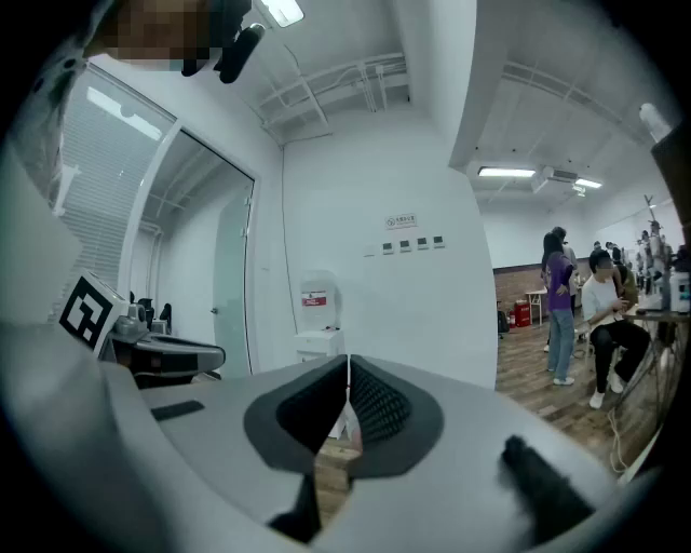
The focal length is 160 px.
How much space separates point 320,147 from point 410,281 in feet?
6.066

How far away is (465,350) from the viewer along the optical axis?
1.009 m

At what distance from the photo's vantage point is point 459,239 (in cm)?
111.8

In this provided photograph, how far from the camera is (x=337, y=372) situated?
9.0 cm

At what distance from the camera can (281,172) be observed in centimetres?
178.1

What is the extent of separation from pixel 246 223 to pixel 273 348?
1.277 m

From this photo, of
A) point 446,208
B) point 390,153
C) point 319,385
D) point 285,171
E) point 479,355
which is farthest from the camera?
point 285,171

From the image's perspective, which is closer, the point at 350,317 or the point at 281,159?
the point at 350,317

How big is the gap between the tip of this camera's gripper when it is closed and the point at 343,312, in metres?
1.249

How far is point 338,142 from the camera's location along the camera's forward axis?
158.7 centimetres

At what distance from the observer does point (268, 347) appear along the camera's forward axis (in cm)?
140.1

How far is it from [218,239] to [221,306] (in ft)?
2.791

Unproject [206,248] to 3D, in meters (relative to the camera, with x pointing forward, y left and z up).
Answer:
(1.819, 1.934, 0.378)

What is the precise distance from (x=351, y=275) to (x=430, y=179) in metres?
1.111

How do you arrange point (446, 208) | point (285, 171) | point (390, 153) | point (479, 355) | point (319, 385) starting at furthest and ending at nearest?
point (285, 171) → point (390, 153) → point (446, 208) → point (479, 355) → point (319, 385)

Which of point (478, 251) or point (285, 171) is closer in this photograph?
point (478, 251)

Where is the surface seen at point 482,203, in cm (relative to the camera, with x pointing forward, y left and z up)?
(322.1, -339.1, 183.7)

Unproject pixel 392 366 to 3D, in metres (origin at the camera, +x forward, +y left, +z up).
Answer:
(0.088, -0.027, -0.053)

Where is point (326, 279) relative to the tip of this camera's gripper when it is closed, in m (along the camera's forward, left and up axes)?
(1.081, 0.146, 0.032)

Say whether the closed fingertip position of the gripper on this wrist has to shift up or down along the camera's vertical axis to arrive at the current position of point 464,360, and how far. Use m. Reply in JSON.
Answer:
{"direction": "down", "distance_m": 0.583}

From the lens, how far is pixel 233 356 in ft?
4.584

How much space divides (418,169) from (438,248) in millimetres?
786

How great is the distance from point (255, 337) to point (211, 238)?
156.2 cm

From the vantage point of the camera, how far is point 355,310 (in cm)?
130.3

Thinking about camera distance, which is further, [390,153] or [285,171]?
[285,171]

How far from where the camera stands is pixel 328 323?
1.176 m

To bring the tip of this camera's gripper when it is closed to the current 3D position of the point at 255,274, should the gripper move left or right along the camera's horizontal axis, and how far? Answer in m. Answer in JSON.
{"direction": "left", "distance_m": 0.861}
